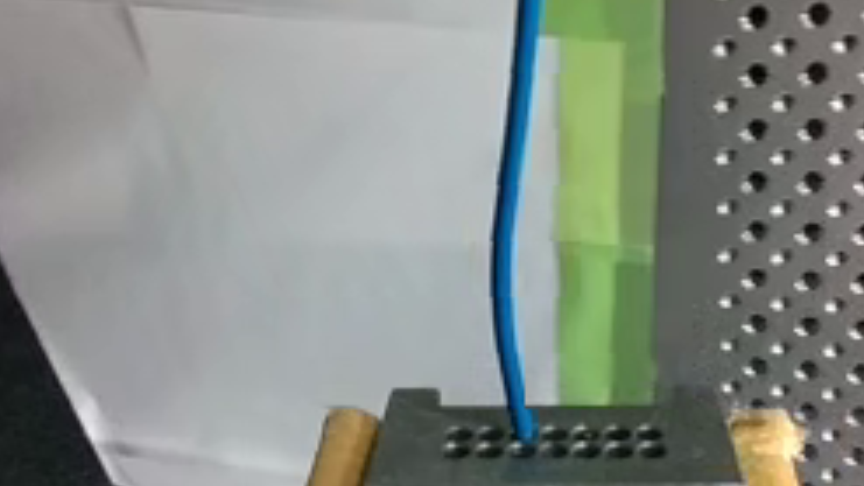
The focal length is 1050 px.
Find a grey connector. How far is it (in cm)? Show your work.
Pixel: (550, 470)
Opposite edges: (365, 477), (739, 477)
Size in pixels = 739 − 365 = 374 px
Real size ≈ 4.1 cm
Distance = focal length × real size ÷ size in pixels = 1050 × 4.1 ÷ 374 = 11.5 cm
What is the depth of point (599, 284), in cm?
42.7
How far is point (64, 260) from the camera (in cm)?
53.4
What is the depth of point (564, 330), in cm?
44.2
